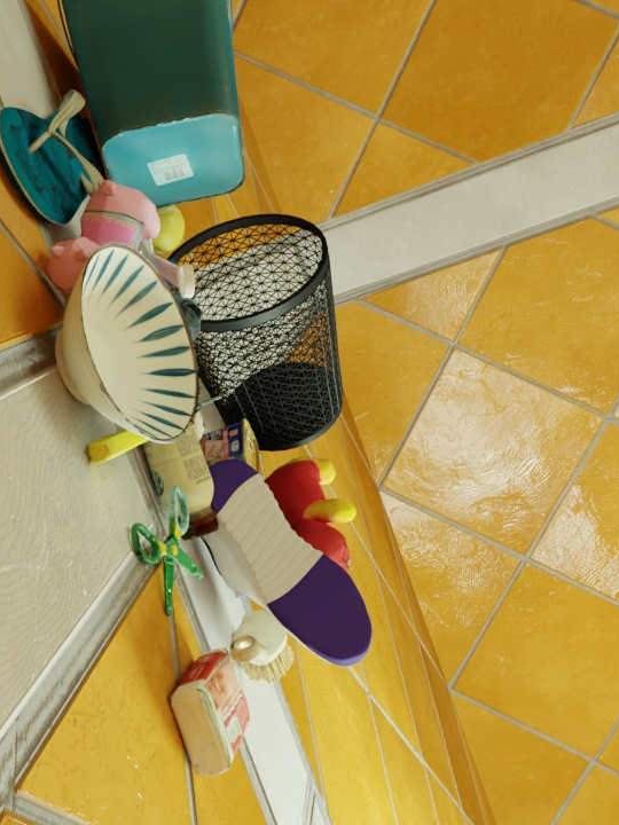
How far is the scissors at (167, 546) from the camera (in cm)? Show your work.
Edge pixels: (179, 488), (168, 615)
Real size across the view: about 11.9 cm
Size in pixels = sqrt((179 - 168)^2 + (615 - 488)^2) = 127 px
Focal length: about 1050 px
Distance from the camera = focal length * real size / size in pixels = 1050 * 11.9 / 127 = 98.4 cm
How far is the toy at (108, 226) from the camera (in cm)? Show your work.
Edge pixels: (45, 272), (151, 201)
Real size across the view: about 11.9 cm
Size in pixels = sqrt((151 - 45)^2 + (272 - 201)^2) = 128 px
Distance from the camera = focal length * real size / size in pixels = 1050 * 11.9 / 128 = 97.6 cm
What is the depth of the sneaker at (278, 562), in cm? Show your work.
Edge pixels: (209, 469), (370, 647)
Real size across the view: about 24.9 cm
Size in pixels = sqrt((370 - 209)^2 + (647 - 469)^2) = 240 px
Distance from the camera = focal length * real size / size in pixels = 1050 * 24.9 / 240 = 108.9 cm
